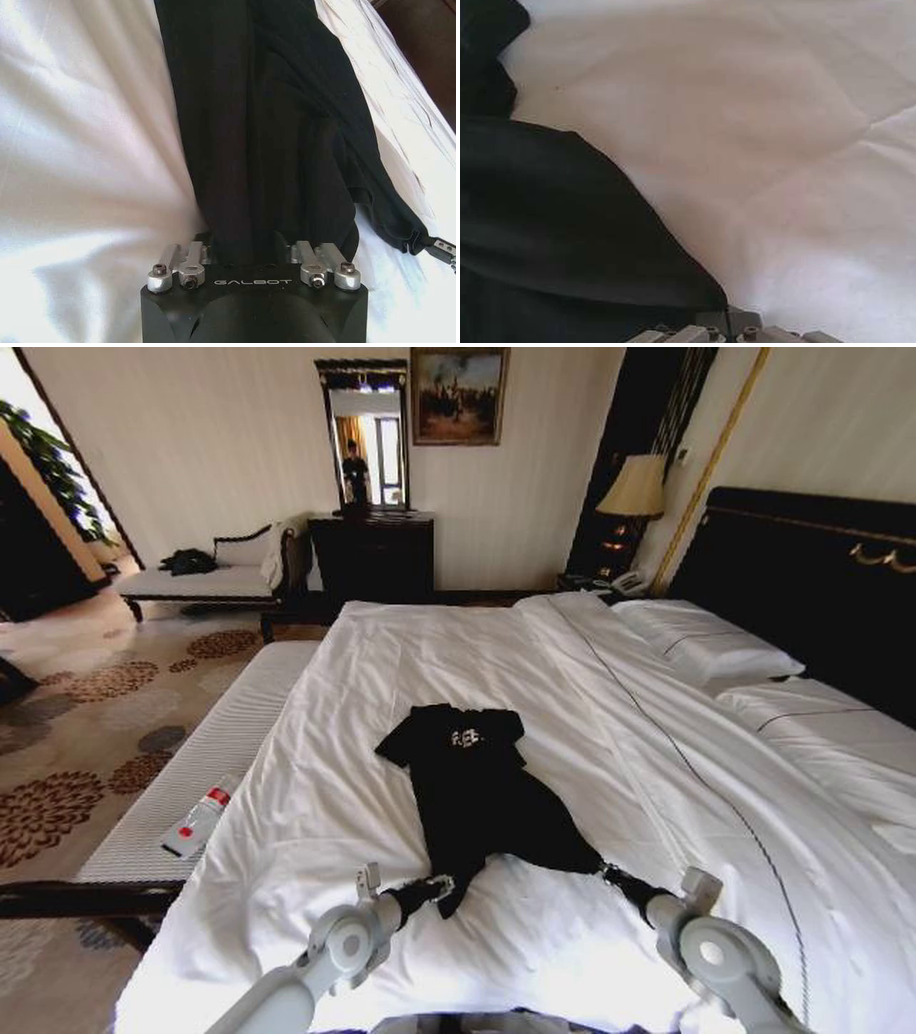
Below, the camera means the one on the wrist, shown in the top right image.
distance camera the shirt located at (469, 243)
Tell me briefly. The z-distance from the camera to the shirt located at (469, 243) is 32.0 cm.
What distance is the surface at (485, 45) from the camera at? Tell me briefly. The surface at (485, 45) has a depth from the camera of 51.2 cm.
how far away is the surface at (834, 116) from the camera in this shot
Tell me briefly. In camera coordinates, the surface at (834, 116) has a depth of 27.2 cm.
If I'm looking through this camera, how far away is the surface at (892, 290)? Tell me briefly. The distance between the lens and the surface at (892, 290) is 20.9 cm.
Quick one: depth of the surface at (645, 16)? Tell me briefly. Relative to the camera, the surface at (645, 16) sits at a depth of 42.0 cm.
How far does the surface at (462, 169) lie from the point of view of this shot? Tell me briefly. From the lens, the surface at (462, 169) is about 36.3 cm away.
